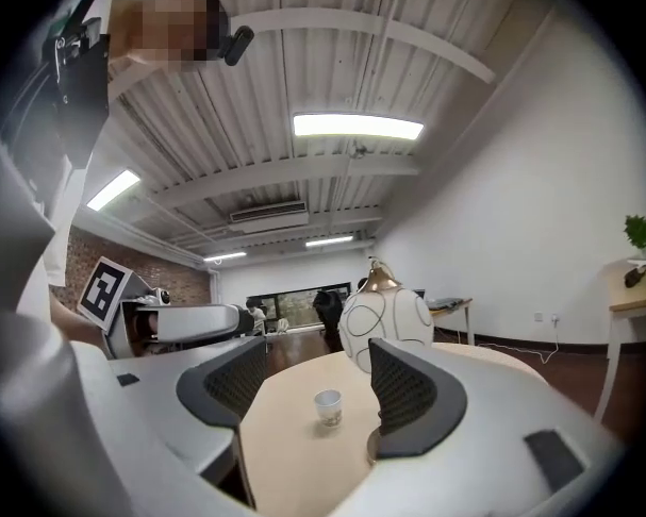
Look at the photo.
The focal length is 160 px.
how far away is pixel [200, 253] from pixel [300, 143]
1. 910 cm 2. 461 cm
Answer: 2.
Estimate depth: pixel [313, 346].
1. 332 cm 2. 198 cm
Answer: 1.
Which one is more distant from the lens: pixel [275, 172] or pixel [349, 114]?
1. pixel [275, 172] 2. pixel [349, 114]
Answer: 1.
